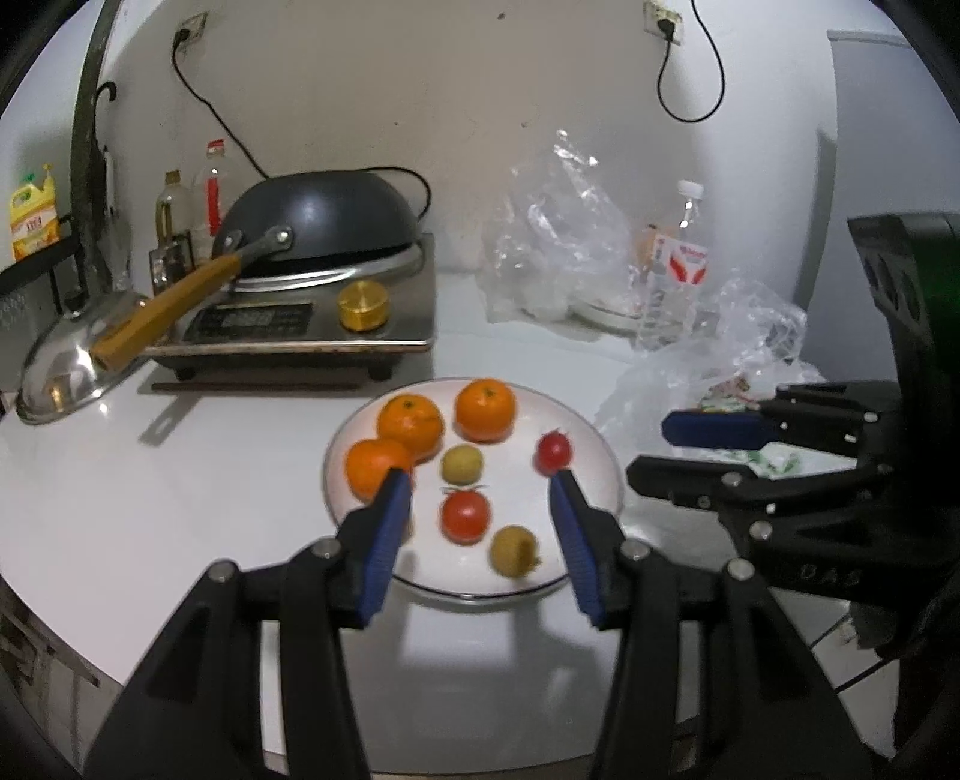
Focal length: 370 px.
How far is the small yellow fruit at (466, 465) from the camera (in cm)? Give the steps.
Actual size ≈ 2.5 cm
Edges: (441, 465), (483, 465)
Apparent size = 483 − 441 = 42 px
Depth = focal length × actual size ÷ apparent size = 370 × 2.5 ÷ 42 = 22.0 cm
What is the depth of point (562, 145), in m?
0.33
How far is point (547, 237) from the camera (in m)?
0.38
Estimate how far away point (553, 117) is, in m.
0.52
